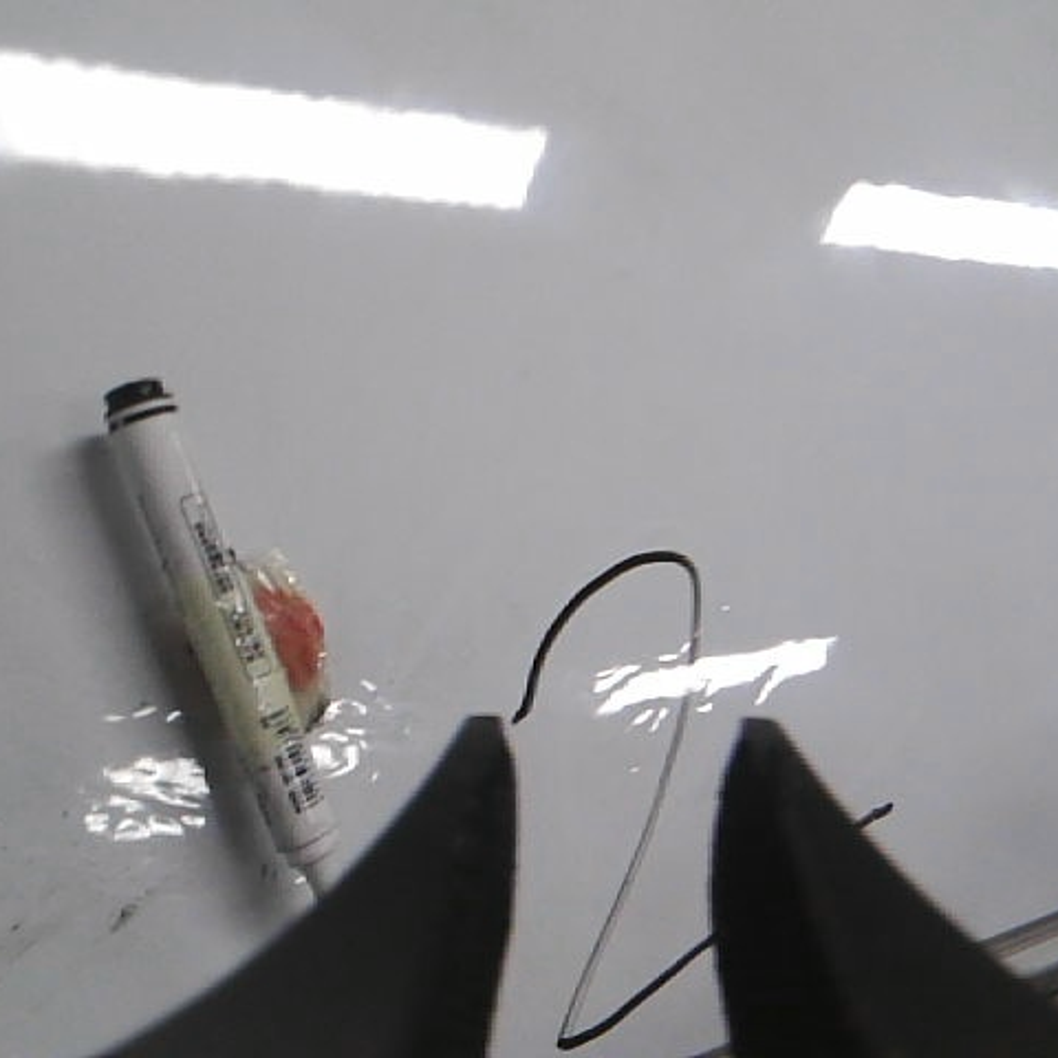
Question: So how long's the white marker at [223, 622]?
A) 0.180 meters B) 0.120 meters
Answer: B)

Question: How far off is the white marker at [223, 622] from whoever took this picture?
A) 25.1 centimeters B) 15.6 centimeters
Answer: A)

